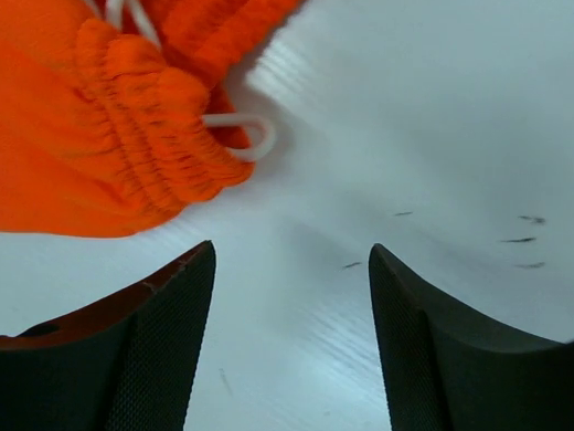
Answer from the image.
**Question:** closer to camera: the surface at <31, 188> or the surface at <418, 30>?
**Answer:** the surface at <418, 30>

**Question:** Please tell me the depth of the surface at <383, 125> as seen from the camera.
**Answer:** 19.5 centimetres

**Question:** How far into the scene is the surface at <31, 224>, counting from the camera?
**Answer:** 22.8 centimetres

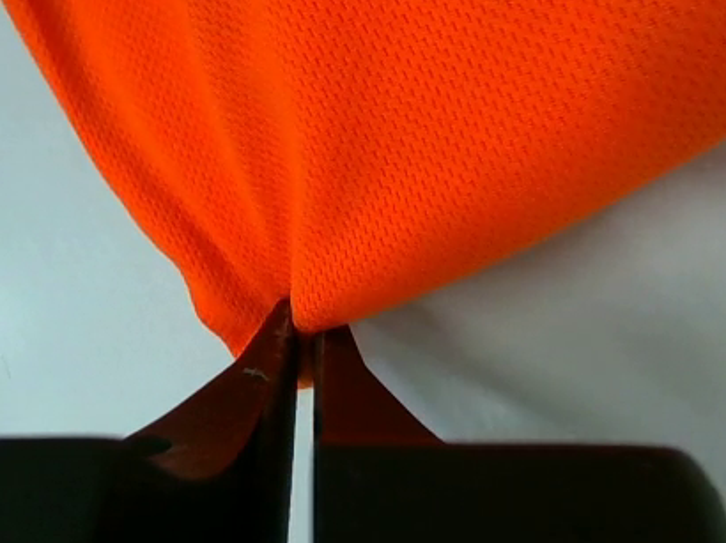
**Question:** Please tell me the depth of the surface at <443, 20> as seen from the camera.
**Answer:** 11.1 centimetres

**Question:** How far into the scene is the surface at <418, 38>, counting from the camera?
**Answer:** 11.4 centimetres

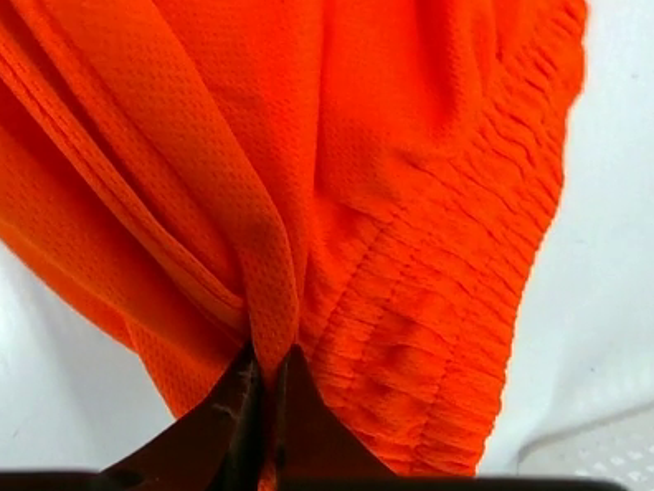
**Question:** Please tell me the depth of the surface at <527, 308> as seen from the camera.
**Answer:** 30.6 centimetres

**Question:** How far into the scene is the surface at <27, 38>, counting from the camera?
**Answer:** 14.7 centimetres

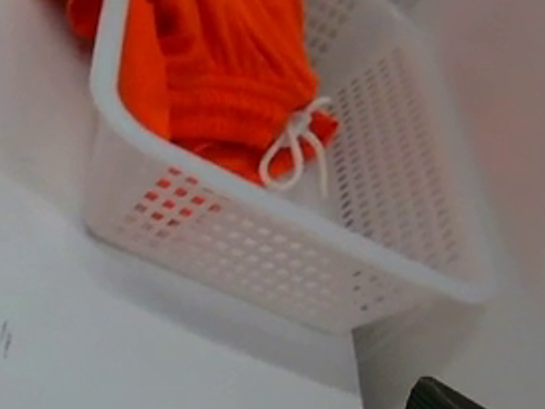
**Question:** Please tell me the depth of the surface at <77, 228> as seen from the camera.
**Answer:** 45.7 centimetres

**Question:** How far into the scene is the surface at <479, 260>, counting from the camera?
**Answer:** 49.4 centimetres

